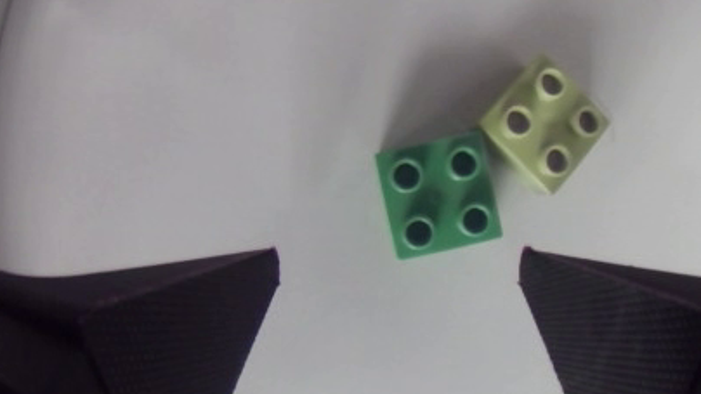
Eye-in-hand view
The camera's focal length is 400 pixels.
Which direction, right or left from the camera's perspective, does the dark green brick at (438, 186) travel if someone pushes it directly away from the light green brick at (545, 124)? Left.
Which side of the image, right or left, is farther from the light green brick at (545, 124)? Left.
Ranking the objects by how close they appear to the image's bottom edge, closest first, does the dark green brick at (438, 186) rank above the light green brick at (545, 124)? Yes.
